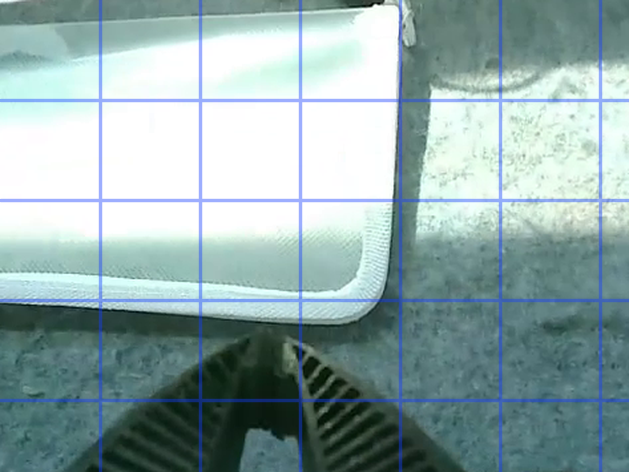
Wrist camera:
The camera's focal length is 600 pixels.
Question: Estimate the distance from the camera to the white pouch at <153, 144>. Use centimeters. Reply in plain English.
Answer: The depth is 27.4 cm.

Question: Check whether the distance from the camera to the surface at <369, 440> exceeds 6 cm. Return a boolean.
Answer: True

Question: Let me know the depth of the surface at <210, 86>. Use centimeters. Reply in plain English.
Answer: It's 27.6 cm away.

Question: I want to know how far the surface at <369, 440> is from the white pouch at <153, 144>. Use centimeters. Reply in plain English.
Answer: Somewhere around 21.0 cm.

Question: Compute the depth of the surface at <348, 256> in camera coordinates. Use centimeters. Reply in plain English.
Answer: Roughly 24.9 cm.

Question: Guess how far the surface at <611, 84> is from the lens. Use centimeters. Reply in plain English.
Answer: Roughly 24.7 cm from the viewpoint.

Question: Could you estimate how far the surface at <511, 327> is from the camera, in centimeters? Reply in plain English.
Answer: I'd estimate 23.4 cm.

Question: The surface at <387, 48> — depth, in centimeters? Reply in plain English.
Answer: 26.1 cm.

